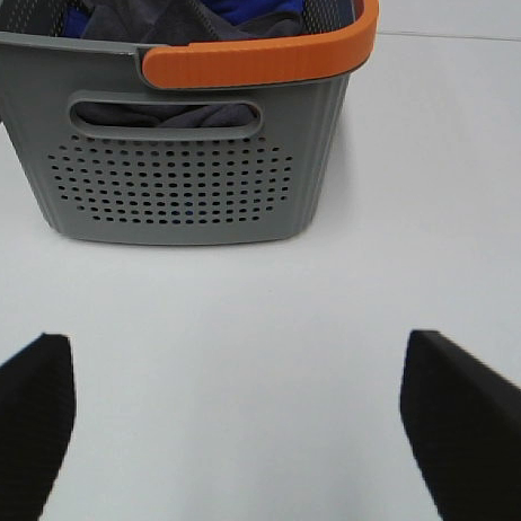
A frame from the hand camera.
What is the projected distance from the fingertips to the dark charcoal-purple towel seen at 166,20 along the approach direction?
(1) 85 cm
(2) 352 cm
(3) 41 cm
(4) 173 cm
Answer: (3)
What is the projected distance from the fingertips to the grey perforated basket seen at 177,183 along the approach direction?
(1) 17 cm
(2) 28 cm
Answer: (2)
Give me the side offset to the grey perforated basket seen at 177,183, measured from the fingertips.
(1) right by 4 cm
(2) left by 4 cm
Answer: (2)
